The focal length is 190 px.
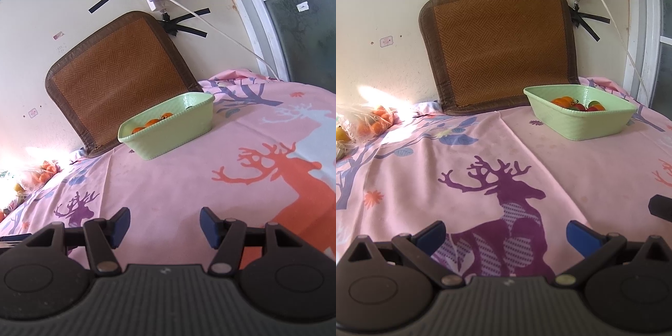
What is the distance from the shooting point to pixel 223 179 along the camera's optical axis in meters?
0.203

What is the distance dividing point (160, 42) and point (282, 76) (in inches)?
15.11

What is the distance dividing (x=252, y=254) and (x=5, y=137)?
2.555 ft

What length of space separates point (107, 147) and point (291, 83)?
49.4 cm

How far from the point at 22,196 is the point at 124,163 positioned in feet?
1.303

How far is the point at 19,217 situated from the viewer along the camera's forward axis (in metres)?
0.356

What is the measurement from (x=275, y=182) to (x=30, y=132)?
688mm

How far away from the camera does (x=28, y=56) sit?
41.4 centimetres

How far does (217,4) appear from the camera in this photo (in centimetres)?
43.7

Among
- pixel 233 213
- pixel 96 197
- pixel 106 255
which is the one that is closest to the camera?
pixel 106 255

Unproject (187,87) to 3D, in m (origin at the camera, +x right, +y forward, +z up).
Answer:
(0.058, 0.533, 0.236)

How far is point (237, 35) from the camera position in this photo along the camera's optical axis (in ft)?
1.621

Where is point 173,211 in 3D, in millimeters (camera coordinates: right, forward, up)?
(6, 197, -45)

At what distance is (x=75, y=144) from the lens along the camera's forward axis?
1.905ft

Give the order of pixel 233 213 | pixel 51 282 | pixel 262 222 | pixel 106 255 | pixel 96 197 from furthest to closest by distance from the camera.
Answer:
1. pixel 96 197
2. pixel 233 213
3. pixel 262 222
4. pixel 106 255
5. pixel 51 282

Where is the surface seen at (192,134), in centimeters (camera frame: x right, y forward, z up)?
(4.0, 30.6, 5.4)

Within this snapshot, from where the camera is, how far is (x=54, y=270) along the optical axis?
0.046 m

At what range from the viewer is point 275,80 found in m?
0.476

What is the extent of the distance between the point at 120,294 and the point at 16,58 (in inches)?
28.26

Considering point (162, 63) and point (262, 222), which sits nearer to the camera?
point (262, 222)

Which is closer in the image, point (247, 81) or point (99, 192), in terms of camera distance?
point (99, 192)

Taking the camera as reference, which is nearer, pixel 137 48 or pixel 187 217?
pixel 187 217

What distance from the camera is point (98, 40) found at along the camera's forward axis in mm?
434
